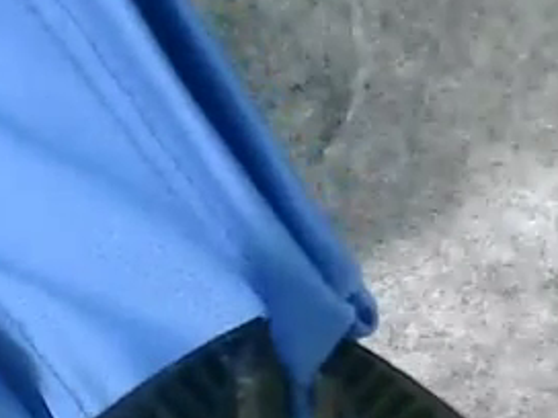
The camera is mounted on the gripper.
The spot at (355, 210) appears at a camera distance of 17 centimeters.
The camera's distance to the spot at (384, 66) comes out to 16 centimeters.
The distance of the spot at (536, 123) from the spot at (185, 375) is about 8 centimeters.
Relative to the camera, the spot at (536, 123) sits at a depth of 16 centimeters.
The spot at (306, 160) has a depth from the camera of 17 centimeters.
